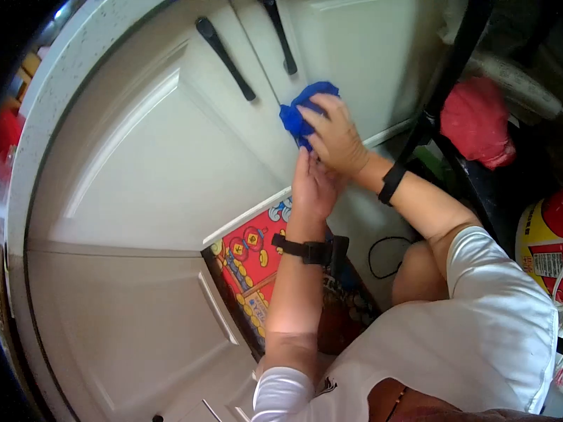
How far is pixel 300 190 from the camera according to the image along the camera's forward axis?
36.5 cm

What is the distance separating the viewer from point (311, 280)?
340 millimetres

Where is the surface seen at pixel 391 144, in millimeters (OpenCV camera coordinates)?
(364, -233, 644)

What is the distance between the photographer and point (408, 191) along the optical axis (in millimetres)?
300

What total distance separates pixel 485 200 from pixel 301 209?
0.31 m

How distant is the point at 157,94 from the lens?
0.591 feet

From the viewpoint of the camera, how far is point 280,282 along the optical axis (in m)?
0.34

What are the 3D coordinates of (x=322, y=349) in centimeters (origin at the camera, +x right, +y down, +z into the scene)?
(13.1, 48.9, 64.4)

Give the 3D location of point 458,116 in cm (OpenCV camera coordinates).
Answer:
(23.7, -14.0, 20.3)

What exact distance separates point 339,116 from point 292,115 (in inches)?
2.76

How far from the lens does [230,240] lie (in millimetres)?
835

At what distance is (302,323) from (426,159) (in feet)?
1.58

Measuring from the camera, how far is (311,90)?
288 mm

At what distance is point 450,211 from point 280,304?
308mm

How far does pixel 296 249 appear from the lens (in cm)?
34.8

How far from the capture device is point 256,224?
0.81 metres
